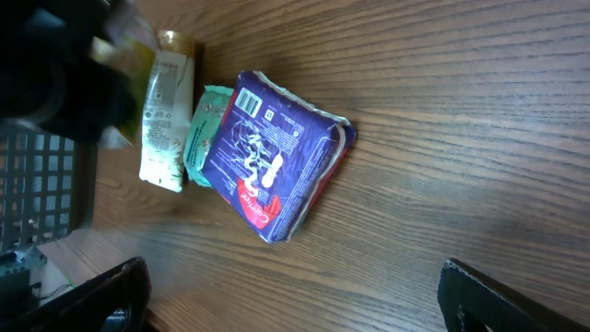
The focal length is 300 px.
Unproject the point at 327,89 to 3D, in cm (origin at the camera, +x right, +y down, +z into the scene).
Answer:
(3.6, -7.5, 30.2)

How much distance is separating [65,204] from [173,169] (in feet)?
1.020

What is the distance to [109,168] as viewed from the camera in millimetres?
571

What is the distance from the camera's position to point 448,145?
0.785ft

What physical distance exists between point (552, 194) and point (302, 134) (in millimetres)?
182

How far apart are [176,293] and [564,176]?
46.9cm

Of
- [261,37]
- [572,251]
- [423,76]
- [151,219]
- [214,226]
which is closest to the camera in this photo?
[572,251]

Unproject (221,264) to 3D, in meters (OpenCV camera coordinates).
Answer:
(-0.092, 0.130, 0.389)

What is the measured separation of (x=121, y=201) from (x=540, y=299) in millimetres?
590

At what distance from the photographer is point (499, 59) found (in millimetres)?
220

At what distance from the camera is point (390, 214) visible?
0.265 m

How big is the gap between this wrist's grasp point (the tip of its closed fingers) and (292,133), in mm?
174

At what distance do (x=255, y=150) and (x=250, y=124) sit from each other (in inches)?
1.13

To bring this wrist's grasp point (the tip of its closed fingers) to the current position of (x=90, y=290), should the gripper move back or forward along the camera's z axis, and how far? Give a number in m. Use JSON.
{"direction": "back", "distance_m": 0.025}

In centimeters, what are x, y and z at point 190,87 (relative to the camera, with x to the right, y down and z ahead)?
(-13.4, -10.2, 39.2)

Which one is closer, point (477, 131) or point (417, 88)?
point (477, 131)

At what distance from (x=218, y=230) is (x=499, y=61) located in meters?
0.346

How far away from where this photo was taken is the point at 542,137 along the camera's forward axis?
0.206 metres

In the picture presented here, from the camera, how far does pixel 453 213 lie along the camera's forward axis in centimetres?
23.7

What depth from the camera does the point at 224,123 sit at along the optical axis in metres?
0.309

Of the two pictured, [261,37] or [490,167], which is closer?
[490,167]

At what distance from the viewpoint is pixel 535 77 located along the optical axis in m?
0.208

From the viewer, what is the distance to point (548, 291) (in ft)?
0.665

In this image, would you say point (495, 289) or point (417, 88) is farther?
point (417, 88)

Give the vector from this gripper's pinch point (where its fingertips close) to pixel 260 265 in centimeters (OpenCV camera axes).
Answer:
(-3.7, 8.3, 25.6)

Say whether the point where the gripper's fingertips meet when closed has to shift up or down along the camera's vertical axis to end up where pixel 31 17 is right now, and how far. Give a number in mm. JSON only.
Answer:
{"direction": "up", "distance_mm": 114}

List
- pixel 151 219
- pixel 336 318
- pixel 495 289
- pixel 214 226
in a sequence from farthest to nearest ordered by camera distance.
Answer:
pixel 151 219 > pixel 214 226 > pixel 336 318 > pixel 495 289
